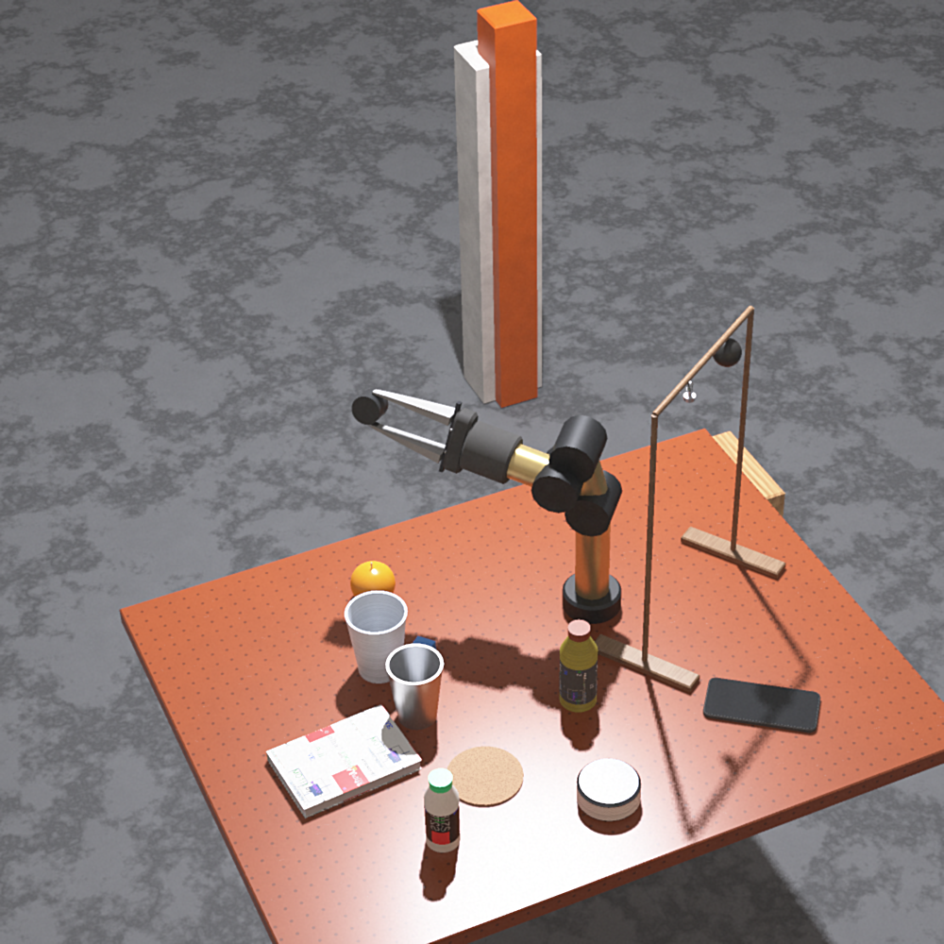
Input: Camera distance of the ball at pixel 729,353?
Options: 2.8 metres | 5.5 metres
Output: 2.8 metres
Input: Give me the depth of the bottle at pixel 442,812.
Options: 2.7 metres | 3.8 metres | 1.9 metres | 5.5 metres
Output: 2.7 metres
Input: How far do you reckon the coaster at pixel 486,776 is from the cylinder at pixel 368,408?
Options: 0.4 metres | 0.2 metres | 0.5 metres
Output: 0.5 metres
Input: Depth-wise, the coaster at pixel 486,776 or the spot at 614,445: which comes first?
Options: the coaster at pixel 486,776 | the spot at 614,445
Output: the coaster at pixel 486,776
